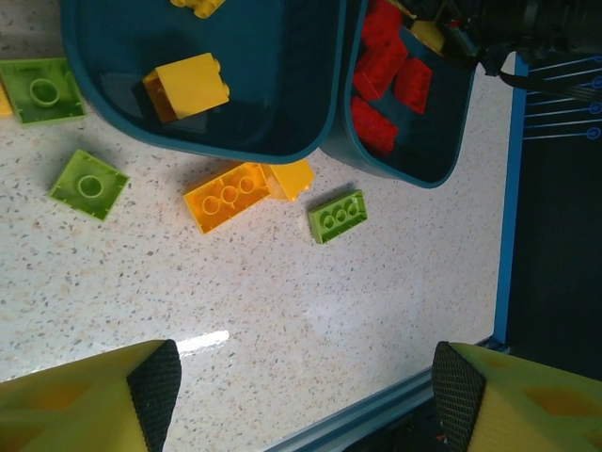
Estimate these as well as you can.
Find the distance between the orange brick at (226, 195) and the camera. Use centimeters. Approx. 26.6cm.
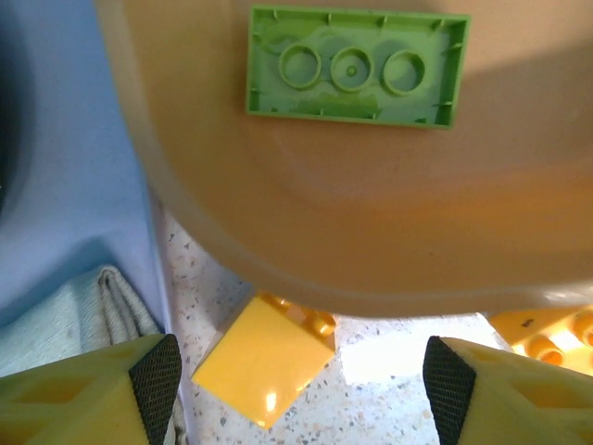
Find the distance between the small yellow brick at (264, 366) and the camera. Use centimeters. Approx. 11.5cm.
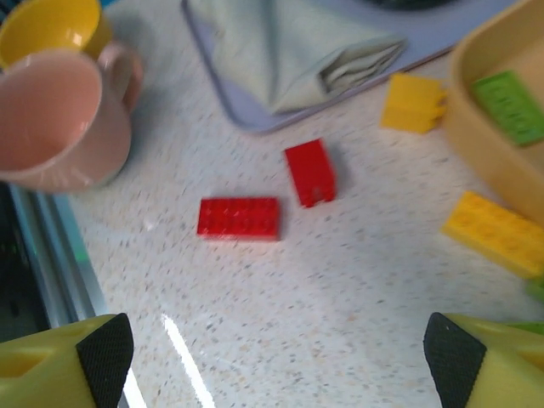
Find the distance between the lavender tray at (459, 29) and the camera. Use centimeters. Approx. 30.1cm.
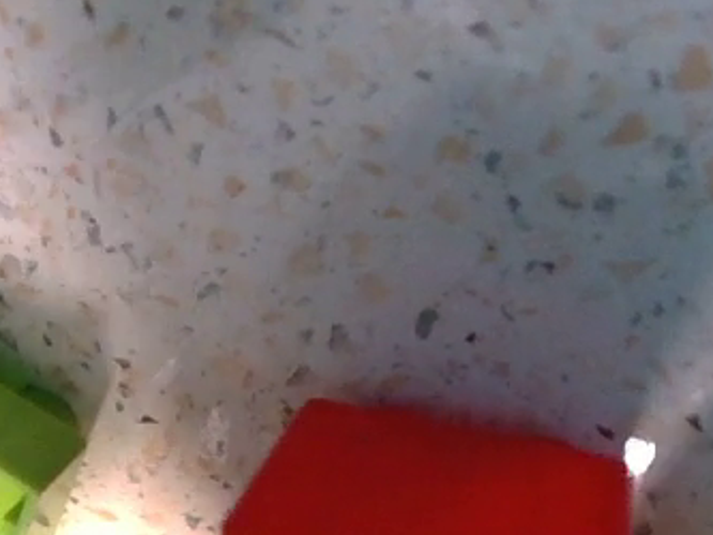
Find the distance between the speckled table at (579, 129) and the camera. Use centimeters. Approx. 6.7cm.
